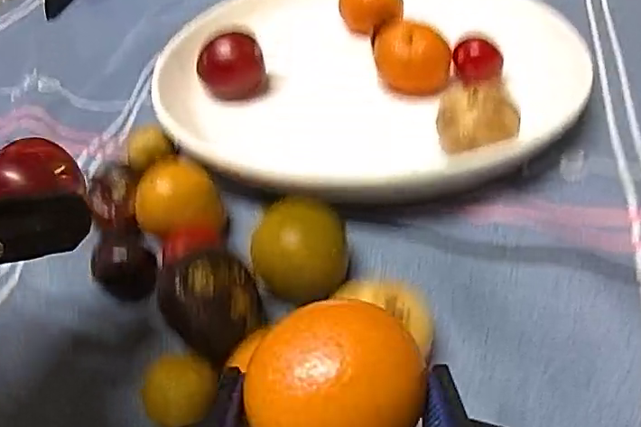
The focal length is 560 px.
**Question:** Suppose the robot picks up the red cherry tomato at (x=33, y=163), then the small red fruit at (x=229, y=61). Which way does its hand move between the picks, left or right?
A) right
B) left
**Answer:** A) right

**Question:** If the arm carries something sideways from the small red fruit at (x=229, y=61) to the red cherry tomato at (x=33, y=163), which direction does it move across the picture, right or left?
A) left
B) right
**Answer:** A) left

**Question:** Using a heat-style depth colormap where near is light and far is dark, would the red cherry tomato at (x=33, y=163) or the small red fruit at (x=229, y=61) be the lighter patch? Pick the red cherry tomato at (x=33, y=163) or the small red fruit at (x=229, y=61).
A) the red cherry tomato
B) the small red fruit
**Answer:** A) the red cherry tomato

**Question:** Trimming the picture strip by strip from its bottom, does the red cherry tomato at (x=33, y=163) survive longer than the small red fruit at (x=229, y=61)?
A) no
B) yes
**Answer:** A) no

